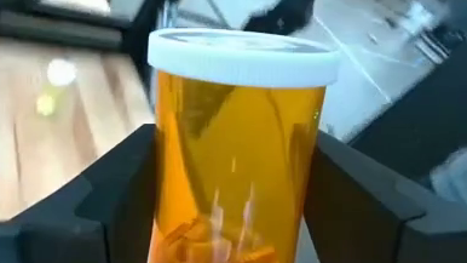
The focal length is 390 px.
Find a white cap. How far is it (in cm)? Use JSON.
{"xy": [213, 56], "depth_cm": 7.5}
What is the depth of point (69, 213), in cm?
6.0
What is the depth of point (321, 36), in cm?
373.6
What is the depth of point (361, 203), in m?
0.070
